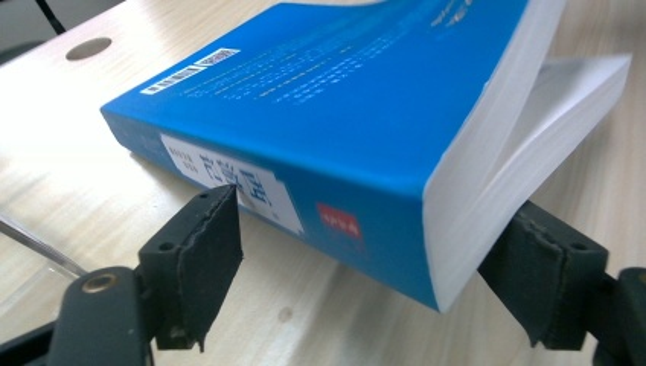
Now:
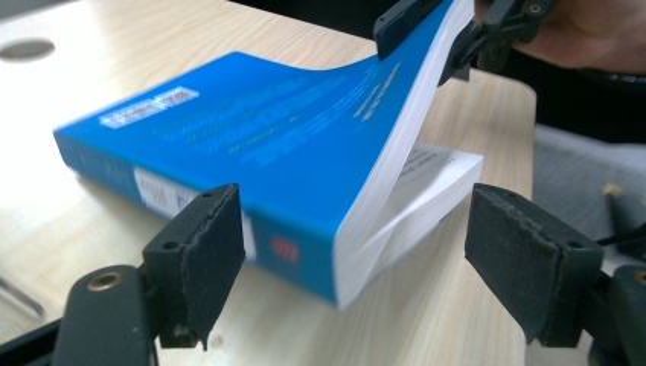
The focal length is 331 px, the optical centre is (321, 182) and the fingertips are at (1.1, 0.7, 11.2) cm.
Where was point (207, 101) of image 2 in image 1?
[248, 53]
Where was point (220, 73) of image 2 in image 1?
[262, 26]
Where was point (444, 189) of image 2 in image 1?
[582, 99]
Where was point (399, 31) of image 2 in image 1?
out of view
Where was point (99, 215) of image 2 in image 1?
[153, 188]
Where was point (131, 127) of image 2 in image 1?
[169, 91]
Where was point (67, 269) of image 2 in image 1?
[126, 242]
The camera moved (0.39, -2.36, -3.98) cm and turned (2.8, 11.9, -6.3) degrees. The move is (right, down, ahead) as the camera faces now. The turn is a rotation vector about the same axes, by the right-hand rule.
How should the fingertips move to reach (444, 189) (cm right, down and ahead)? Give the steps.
Match in image 1: (582, 99)
Lens distortion: small
Without the rotation = (582, 99) rotated by (-2.8, -11.9, 6.3) degrees = (489, 147)
Disparity in x = 489 − 444 = 45 px
Pixels from centre = 489 − 321 = 168 px
Depth = (focal length × move right − pixels from centre × move ahead) ÷ disparity = (331 × 0.39 − 168 × (-3.98)) ÷ 45 = (129.09 − (-668.64)) ÷ 45 = 797.73 ÷ 45 = 17.7 cm
Right of the camera = (x − centre x) × depth ÷ focal length = (444 − 321) × 17.7 ÷ 331 = 6.6 cm
Down from the camera = (y − centre y) × depth ÷ focal length = (189 − 182) × 17.7 ÷ 331 = 0.4 cm
From the fingertips = (right, down, depth) − fingertips = (6.6, 0.4, 17.7) − (1.1, 0.7, 11.2) = (5.5, -0.3, 6.5) cm
Between the fingers? no
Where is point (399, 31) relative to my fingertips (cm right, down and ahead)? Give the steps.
Match in image 1: out of view, so can't triangulate
Depth by eye ≈ 20.9 cm
Right of the camera = (x − centre x) × depth ÷ focal length = (399 − 321) × 20.9 ÷ 331 = 4.9 cm
Down from the camera = (y − centre y) × depth ÷ focal length = (31 − 182) × 20.9 ÷ 331 = -9.5 cm
From the fingertips = (right, down, depth) − fingertips = (4.9, -9.5, 20.9) − (1.1, 0.7, 11.2) = (3.8, -10.2, 9.7) cm
Between the fingers? no
